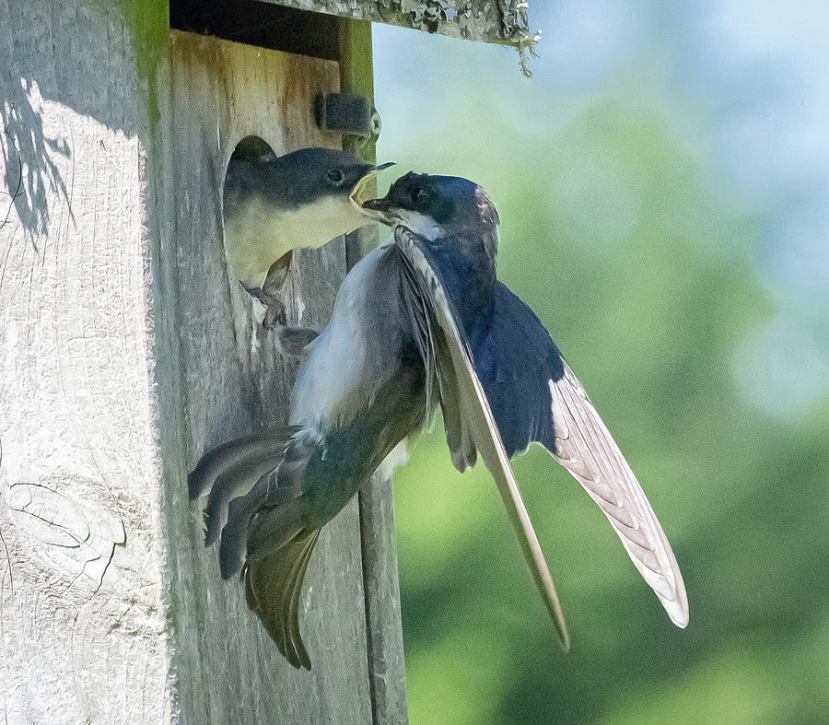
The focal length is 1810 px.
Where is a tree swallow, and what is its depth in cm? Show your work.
Position in the image: (396, 391)
Edges: (208, 534), (543, 332)
Size in pixels = √((543 - 208)² + (534 - 332)²) = 391 px
True size ≈ 9.7 cm
Depth = focal length × true size / size in pixels = 1810 × 9.7 / 391 = 44.9 cm
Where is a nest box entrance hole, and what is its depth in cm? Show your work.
Position in the image: (251, 226)
Edges: (240, 141), (266, 327)
Size in pixels = √((266 - 240)² + (327 - 141)²) = 188 px
True size ≈ 5.1 cm
Depth = focal length × true size / size in pixels = 1810 × 5.1 / 188 = 49.1 cm
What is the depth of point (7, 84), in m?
0.435
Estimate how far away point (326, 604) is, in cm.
49.5
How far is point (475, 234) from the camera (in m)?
0.442
